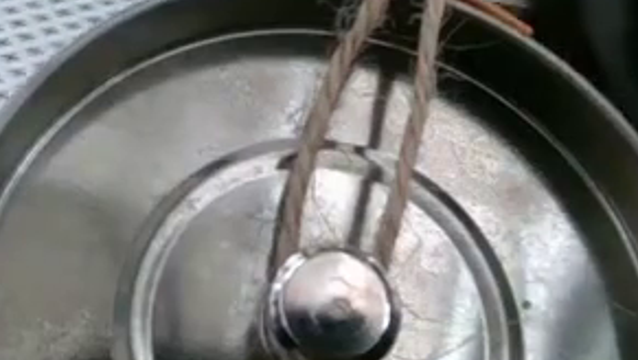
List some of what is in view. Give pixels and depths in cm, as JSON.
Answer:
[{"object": "shiny silver candle stick holder", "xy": [327, 308], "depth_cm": 7.2}]

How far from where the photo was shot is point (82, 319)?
0.073 meters

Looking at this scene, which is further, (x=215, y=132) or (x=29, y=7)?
(x=29, y=7)

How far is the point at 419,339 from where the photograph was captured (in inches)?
3.11

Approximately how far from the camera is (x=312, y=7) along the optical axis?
92 mm

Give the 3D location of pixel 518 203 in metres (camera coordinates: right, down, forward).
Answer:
(0.024, 0.003, 0.090)

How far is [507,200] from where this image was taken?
0.090m

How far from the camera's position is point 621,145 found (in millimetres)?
88

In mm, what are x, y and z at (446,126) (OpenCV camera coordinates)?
(15, -7, 92)

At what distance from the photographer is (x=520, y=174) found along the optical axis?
9.1 cm

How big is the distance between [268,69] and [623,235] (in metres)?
0.046

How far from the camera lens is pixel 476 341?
8.1cm

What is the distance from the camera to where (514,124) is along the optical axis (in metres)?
0.093

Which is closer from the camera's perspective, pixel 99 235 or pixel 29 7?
pixel 99 235

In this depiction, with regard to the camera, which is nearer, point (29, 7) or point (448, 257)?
point (448, 257)

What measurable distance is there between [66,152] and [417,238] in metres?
0.042

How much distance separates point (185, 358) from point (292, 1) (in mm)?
46

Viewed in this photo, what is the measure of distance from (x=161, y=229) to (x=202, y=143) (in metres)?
0.012
